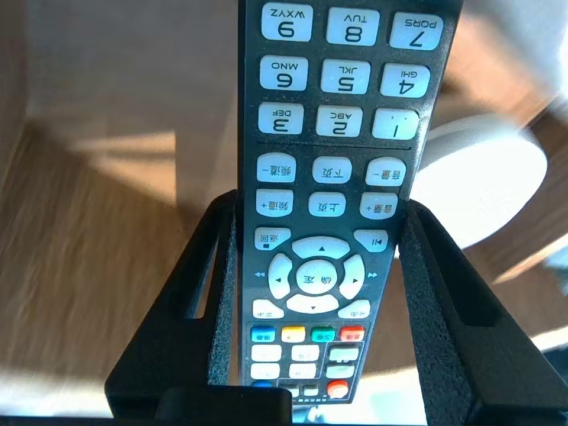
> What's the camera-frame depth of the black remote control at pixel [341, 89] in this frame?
Around 10.4 centimeters.
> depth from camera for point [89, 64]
Around 15.1 centimeters.
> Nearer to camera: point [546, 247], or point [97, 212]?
Point [97, 212].
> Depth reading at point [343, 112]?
Around 10.7 centimeters.
